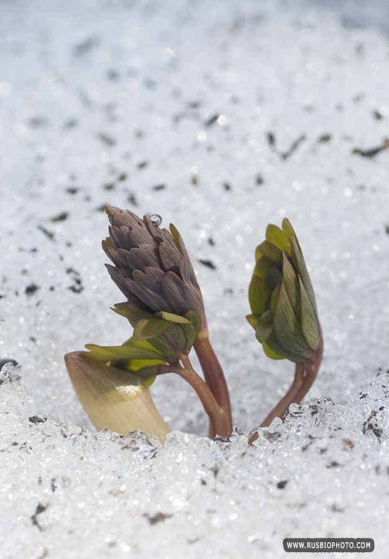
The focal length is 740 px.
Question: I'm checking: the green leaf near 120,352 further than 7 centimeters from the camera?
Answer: Yep.

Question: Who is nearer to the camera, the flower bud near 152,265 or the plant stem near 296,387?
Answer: The flower bud.

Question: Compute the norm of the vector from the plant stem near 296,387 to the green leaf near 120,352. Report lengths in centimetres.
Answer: 4.6 centimeters.

